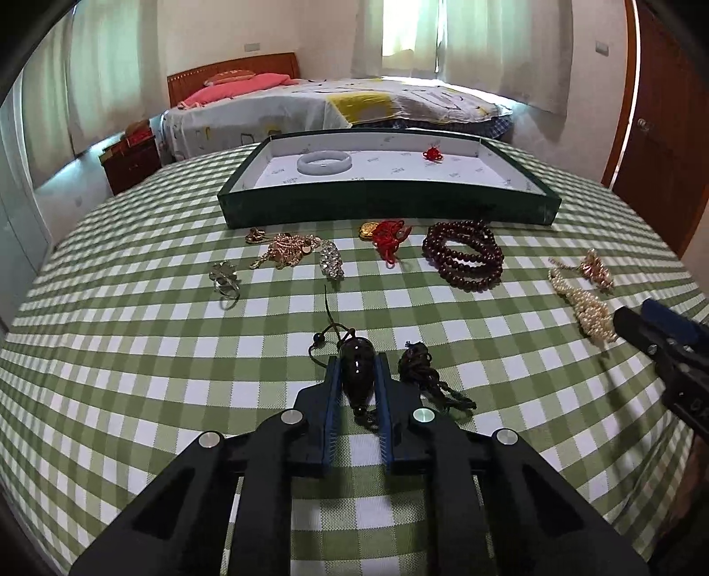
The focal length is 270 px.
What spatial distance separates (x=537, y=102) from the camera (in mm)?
1023

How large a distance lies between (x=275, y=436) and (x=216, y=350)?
0.295ft

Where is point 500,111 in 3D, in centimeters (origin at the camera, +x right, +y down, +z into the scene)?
(83.2, -108.7, 115.7)

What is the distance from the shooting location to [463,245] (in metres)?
0.202

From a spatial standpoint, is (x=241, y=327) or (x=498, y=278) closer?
(x=241, y=327)

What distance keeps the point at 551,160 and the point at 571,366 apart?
5.950 ft

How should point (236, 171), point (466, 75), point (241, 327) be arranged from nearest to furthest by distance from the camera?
point (241, 327) < point (236, 171) < point (466, 75)

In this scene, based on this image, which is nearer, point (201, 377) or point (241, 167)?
point (201, 377)

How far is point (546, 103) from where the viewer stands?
97.7cm

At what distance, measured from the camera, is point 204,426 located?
10.6 cm

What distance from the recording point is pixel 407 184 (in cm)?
20.0

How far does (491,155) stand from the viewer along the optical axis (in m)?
0.329

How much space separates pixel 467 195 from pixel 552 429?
7.43 inches

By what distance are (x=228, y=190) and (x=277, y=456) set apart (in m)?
0.226

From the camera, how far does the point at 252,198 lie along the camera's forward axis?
19.8 centimetres

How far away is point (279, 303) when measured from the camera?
0.528 ft

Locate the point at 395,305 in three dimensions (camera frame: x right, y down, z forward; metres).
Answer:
(0.022, 0.005, 0.159)
